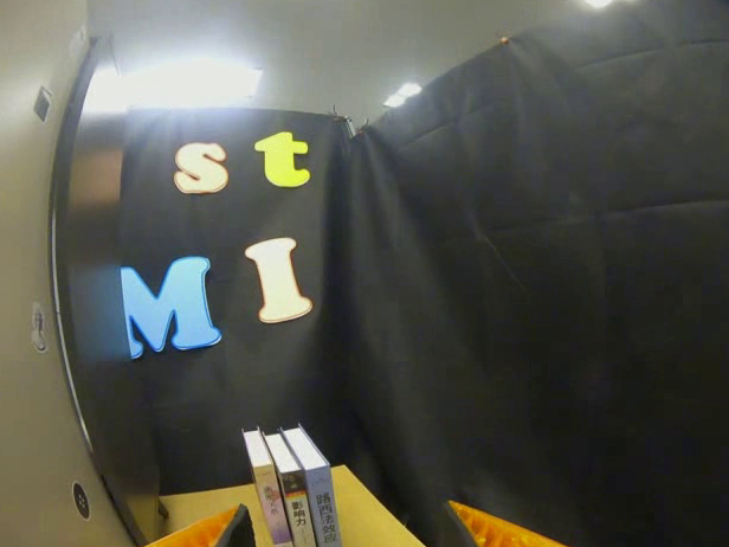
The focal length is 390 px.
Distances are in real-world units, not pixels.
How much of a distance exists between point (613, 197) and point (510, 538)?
0.669 metres

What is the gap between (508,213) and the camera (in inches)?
31.03

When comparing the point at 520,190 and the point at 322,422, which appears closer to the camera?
the point at 520,190

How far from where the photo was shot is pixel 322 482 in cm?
41.1

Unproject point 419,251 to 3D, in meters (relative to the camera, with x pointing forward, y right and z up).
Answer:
(1.066, 0.154, 0.072)

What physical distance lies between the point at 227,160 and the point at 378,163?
0.505m

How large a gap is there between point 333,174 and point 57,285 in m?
1.156

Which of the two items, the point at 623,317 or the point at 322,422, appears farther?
the point at 322,422

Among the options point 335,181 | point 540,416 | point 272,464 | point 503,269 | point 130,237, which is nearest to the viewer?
point 272,464

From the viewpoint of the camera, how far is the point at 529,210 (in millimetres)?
737

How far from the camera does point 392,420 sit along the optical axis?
980 mm

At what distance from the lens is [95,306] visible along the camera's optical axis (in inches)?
15.93

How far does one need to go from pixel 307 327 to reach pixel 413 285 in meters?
0.350

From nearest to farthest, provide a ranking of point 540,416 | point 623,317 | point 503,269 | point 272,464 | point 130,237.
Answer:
1. point 272,464
2. point 623,317
3. point 540,416
4. point 503,269
5. point 130,237

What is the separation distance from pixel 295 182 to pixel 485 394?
97.6 cm

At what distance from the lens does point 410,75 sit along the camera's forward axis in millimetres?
2618

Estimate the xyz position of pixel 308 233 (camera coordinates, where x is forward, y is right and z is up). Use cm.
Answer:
(124.0, -18.1, 15.1)

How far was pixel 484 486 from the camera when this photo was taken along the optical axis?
0.740 metres

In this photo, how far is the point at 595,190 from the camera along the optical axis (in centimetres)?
59.5

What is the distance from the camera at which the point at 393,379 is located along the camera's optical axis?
3.385 ft

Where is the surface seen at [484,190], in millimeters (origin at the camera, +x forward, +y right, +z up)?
(850, 279, 230)

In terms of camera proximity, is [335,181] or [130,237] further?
[335,181]

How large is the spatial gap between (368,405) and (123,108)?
1.052 metres
